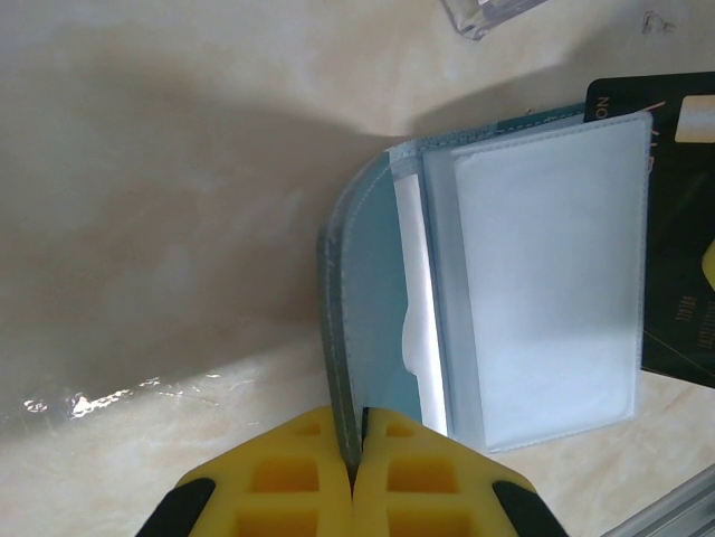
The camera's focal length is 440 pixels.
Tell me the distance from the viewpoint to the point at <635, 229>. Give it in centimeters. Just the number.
11.8
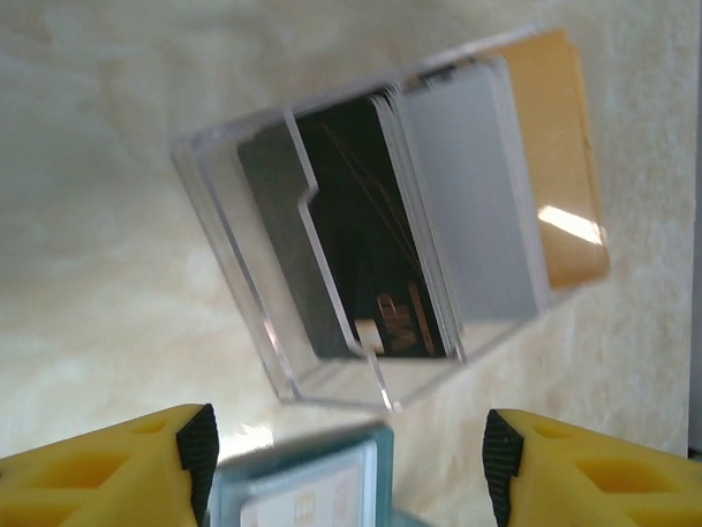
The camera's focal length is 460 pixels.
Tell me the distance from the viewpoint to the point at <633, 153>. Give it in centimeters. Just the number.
35.7
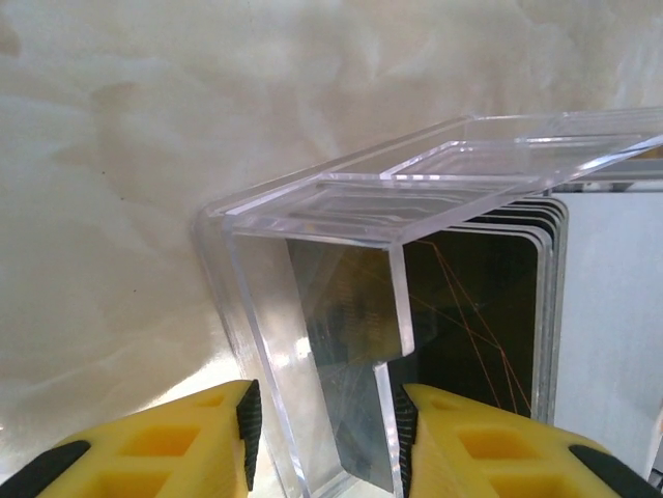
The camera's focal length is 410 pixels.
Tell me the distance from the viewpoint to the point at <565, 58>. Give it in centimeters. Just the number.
15.7
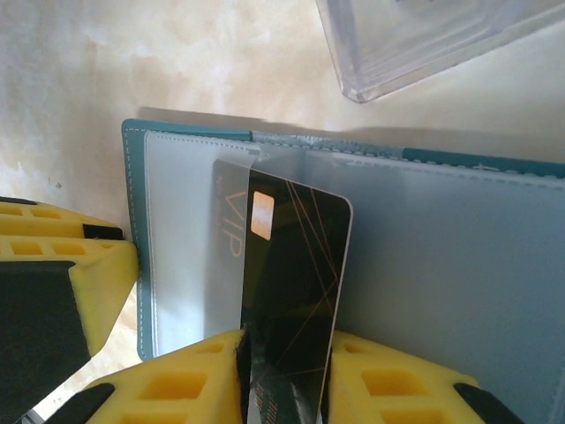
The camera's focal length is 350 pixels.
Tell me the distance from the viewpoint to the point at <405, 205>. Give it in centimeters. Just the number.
7.9
